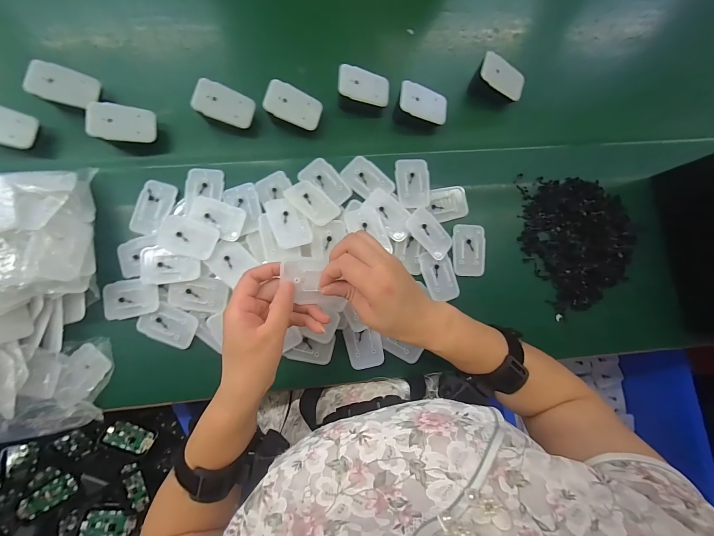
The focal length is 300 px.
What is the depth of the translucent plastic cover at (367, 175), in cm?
40.7
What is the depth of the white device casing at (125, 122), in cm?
37.3
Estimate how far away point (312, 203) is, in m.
0.375
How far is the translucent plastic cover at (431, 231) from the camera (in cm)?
40.0
